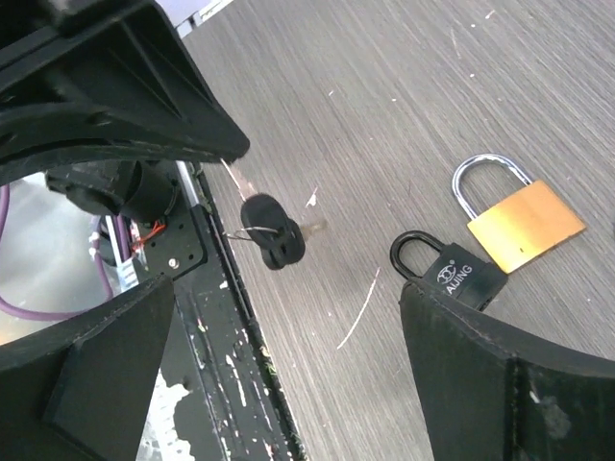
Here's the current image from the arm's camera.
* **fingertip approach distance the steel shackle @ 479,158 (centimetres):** 19.3
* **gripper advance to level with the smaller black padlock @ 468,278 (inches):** 3.7
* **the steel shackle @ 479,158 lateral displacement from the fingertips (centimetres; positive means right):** 16.3
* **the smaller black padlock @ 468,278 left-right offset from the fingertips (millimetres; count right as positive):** 136
